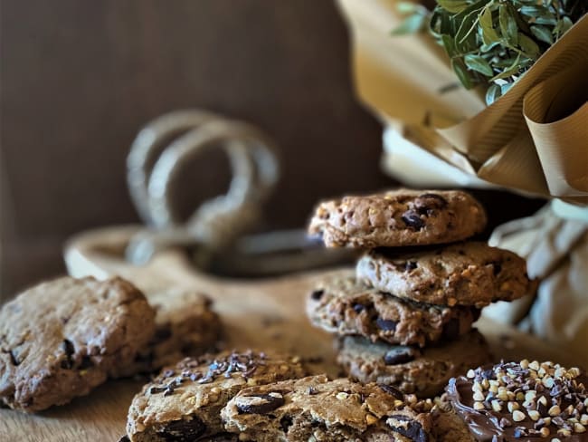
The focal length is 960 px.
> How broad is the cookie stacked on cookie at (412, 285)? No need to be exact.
8 centimetres
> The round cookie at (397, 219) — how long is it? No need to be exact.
7 centimetres
